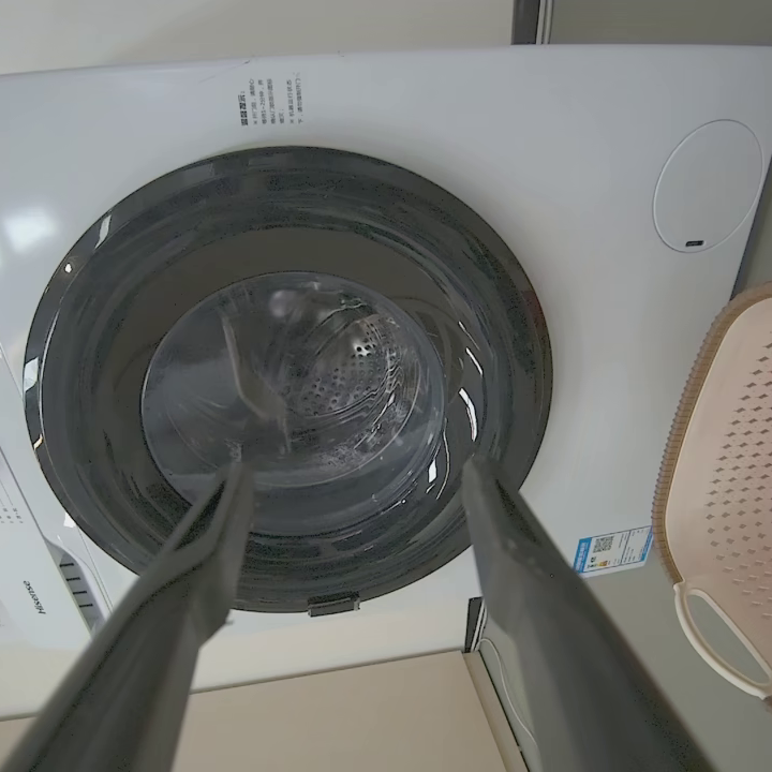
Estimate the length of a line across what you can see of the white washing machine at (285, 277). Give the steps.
Physical size ≈ 55.6 cm
Opposite edges: (269, 59), (311, 615)
Apparent size = √((311 - 269)² + (615 - 59)²) = 558 px
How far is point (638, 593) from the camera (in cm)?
81.9
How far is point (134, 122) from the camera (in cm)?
39.2
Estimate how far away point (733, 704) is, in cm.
63.9
